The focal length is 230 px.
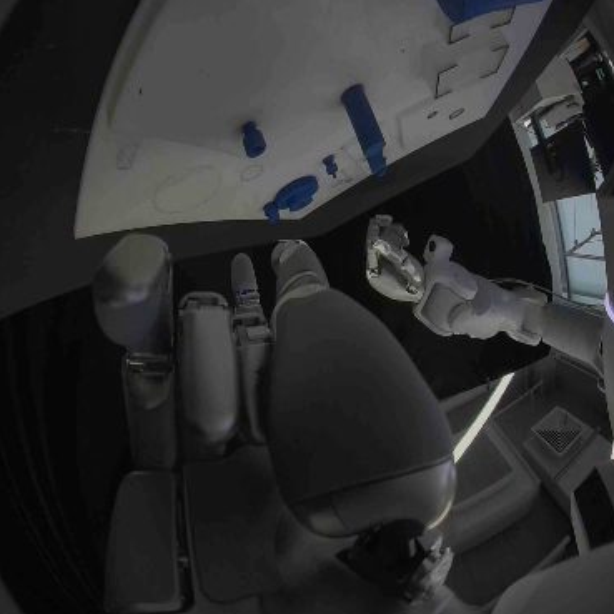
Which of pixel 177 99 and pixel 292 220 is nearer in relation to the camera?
pixel 177 99

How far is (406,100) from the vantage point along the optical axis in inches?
6.63

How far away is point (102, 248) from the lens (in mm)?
149

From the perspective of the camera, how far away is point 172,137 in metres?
0.090

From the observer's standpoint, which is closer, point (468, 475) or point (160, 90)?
point (160, 90)

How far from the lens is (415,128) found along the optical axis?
227 mm

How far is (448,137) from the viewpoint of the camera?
303 millimetres

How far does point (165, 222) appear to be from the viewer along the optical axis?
187 mm

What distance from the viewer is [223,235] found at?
1.044 feet

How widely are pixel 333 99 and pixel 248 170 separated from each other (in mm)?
95

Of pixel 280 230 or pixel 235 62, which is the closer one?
pixel 235 62

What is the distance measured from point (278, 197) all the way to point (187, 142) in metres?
0.175

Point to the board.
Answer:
(287,40)

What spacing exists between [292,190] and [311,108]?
5.21 inches

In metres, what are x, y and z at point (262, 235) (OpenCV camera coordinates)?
(-0.089, -0.115, 0.431)

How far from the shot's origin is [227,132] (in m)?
0.110

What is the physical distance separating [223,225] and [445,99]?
0.958 feet

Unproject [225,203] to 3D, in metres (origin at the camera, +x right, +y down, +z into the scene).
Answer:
(-0.088, -0.090, 0.223)
